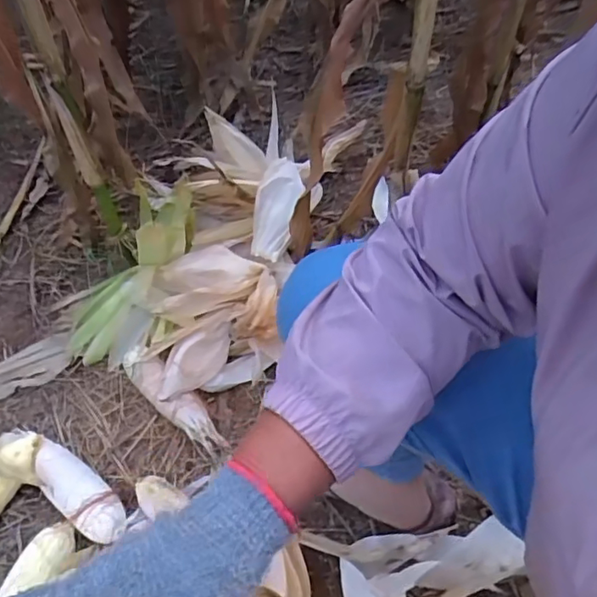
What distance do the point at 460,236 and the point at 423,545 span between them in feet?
1.835

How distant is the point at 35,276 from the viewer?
1192mm

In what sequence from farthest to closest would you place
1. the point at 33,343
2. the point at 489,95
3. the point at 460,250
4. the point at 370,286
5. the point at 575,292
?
the point at 33,343 → the point at 489,95 → the point at 370,286 → the point at 460,250 → the point at 575,292

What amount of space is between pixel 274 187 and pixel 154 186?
0.254 m

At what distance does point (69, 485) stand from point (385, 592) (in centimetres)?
47.3

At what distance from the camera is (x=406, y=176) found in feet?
2.622

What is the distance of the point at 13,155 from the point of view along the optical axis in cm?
158.6

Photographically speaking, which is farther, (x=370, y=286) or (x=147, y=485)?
(x=147, y=485)

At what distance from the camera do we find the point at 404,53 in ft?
5.081

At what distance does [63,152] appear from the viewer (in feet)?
3.090

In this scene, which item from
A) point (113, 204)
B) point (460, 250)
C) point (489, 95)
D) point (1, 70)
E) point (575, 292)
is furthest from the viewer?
point (113, 204)

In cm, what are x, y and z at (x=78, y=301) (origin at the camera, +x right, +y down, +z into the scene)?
(-44.3, 0.6, 109.6)

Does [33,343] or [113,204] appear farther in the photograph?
[113,204]

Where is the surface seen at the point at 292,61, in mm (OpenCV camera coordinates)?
(-18, -709, 1647)

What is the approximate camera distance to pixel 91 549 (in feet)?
2.612

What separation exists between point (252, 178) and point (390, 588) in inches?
28.98

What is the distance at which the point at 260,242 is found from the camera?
104.0cm

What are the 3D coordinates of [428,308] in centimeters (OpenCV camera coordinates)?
(8.0, 0.6, 35.0)

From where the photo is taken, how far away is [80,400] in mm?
967

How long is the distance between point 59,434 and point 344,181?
0.748 meters

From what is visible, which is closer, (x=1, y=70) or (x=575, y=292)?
(x=575, y=292)

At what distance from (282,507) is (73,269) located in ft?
3.335

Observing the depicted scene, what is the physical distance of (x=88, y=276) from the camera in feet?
3.886
